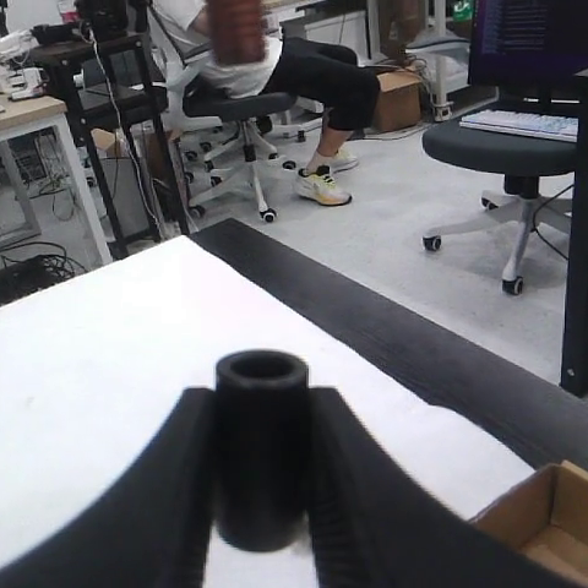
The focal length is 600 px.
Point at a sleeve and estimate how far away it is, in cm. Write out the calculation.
Position in the image: (260, 472)
Opposite edges: (262, 349), (262, 551)
Size in pixels = 551 - 349 = 202 px
Physical size: about 3.7 cm
Distance = focal length * physical size / size in pixels = 600 * 3.7 / 202 = 11.0 cm
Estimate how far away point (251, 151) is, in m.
2.745
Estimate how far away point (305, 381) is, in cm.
11.1
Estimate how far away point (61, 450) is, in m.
0.448
